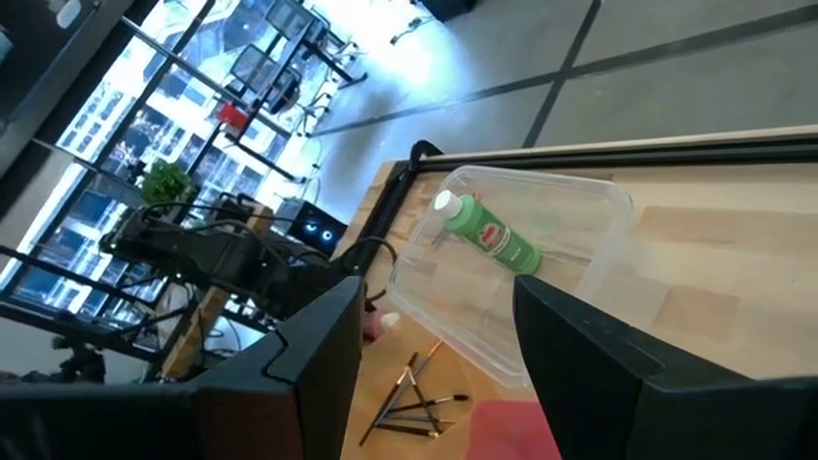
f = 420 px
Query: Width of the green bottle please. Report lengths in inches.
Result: 1.7
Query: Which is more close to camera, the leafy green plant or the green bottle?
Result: green bottle
